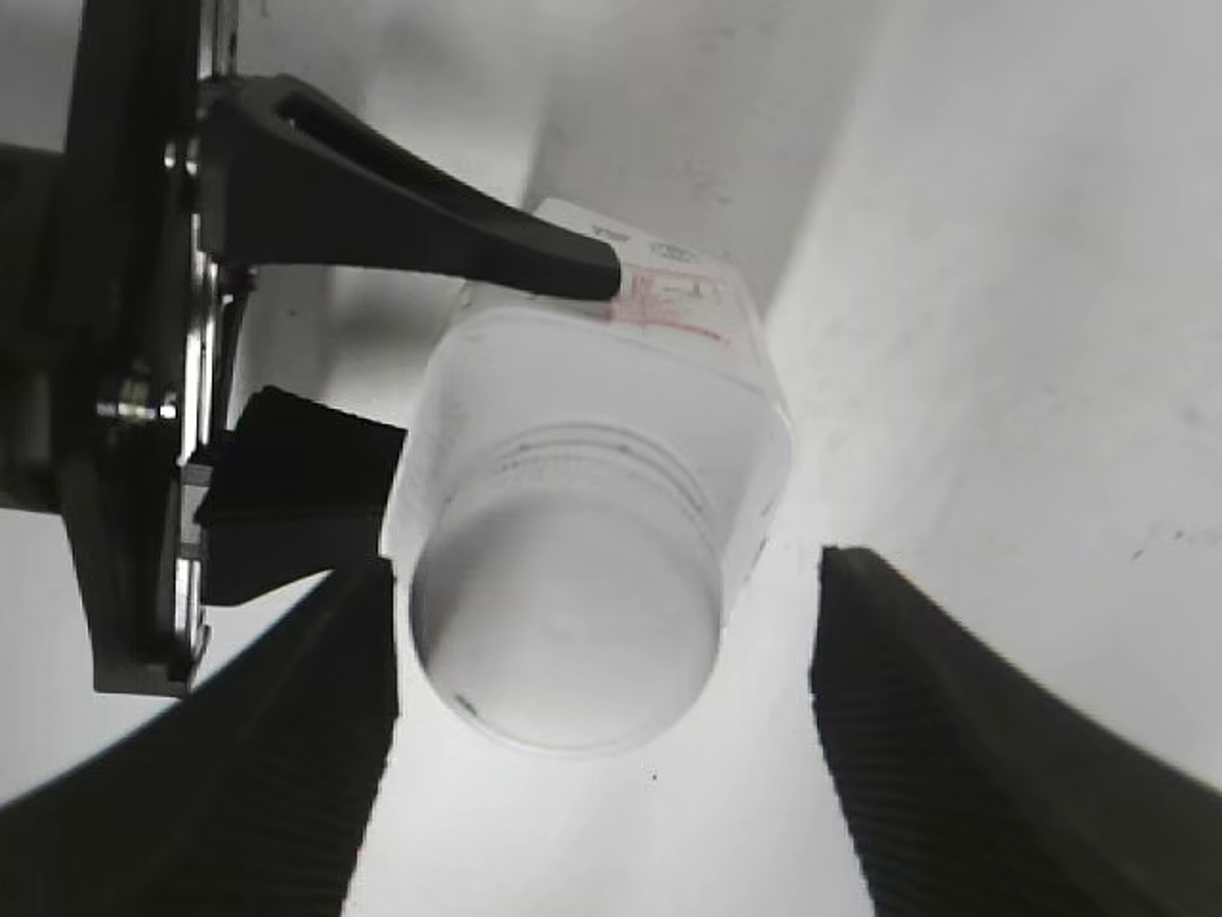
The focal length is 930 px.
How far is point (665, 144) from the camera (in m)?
0.212
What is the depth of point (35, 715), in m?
0.287
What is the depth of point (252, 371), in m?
0.240
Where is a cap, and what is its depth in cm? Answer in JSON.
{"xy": [568, 633], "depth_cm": 11.7}
